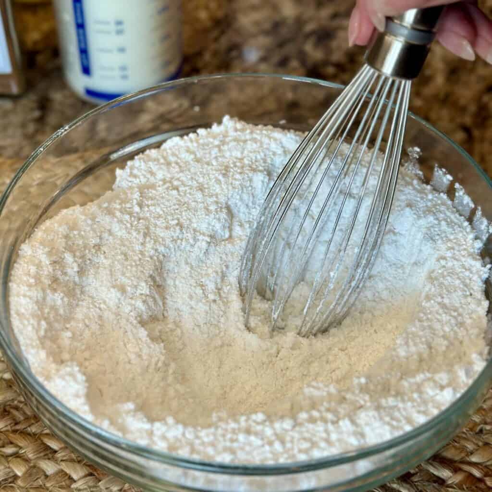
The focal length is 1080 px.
Of the two, the whisk near (337, 188) and the whisk handle, the one nearest the camera is the whisk handle.
A straight line from the whisk near (337, 188) to the whisk handle near (404, 43) would be 10.1 cm long.
The straight-line distance between the spot at (322, 295) and the spot at (122, 240) is 10.8 cm.
The range from the camera to the spot at (122, 240) is 54.9 cm.
In the real scene, the spot at (400, 270) and the spot at (334, 113) are separated by 9.1 cm, point to point.
The spot at (334, 113) sits 52.8 cm from the camera.
In this image, the depth of the spot at (400, 270) is roughly 55.9 cm.
Relative to the camera, the spot at (322, 295) sits at a depth of 56.7 cm.
